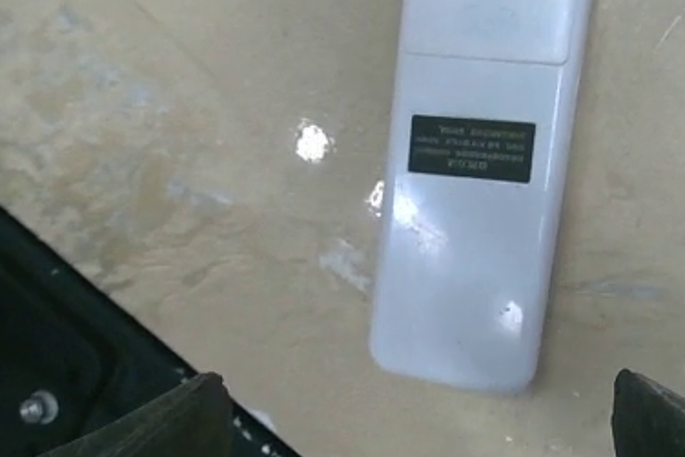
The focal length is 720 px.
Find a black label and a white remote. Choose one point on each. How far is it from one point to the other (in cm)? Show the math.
Black label: pixel (450, 146), depth ≈ 21.0 cm
White remote: pixel (498, 2), depth ≈ 20.1 cm
Offset across the image ≈ 4.1 cm
Depth offset = 21.0 − 20.1 = 0.9 cm
Total distance = √(offset across the image² + depth offset²) = √(4.1² + 0.9²) = 4.2 cm
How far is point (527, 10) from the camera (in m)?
0.199
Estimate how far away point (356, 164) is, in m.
0.239
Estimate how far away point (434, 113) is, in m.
0.210
